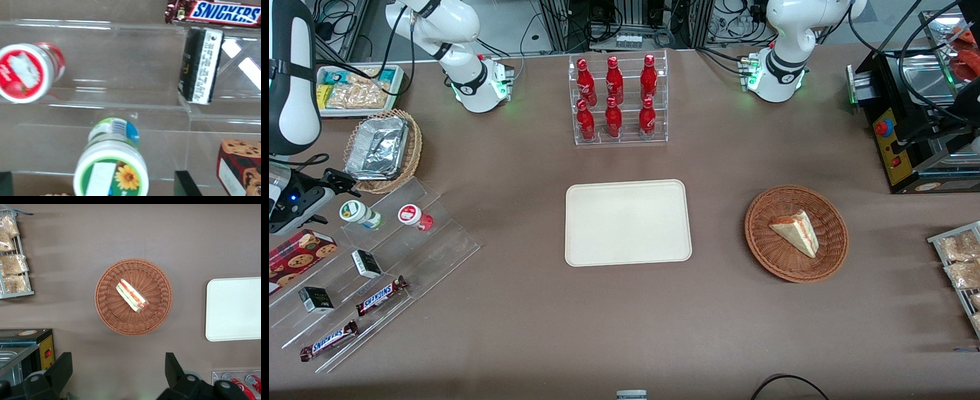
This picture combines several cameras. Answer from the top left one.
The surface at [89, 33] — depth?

39.7 cm

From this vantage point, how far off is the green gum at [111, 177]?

20.0 cm

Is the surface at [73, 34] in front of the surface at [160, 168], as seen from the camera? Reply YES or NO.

NO

